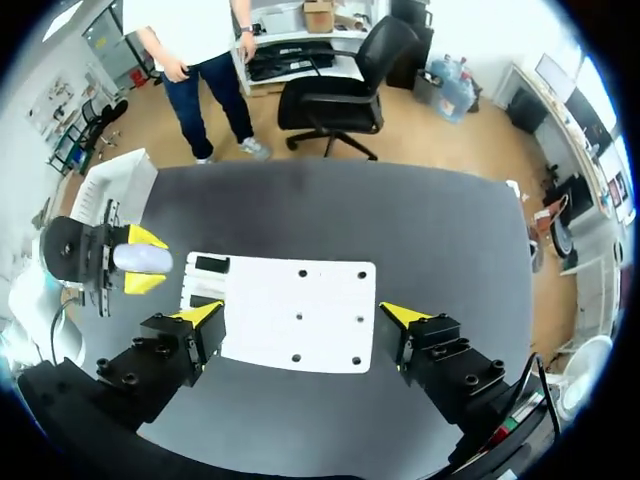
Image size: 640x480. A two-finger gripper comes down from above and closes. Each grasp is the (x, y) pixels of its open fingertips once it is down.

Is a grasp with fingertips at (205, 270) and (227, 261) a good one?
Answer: No

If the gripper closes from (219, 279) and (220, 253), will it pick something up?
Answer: Yes

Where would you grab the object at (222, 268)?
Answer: [[214, 279], [217, 253]]

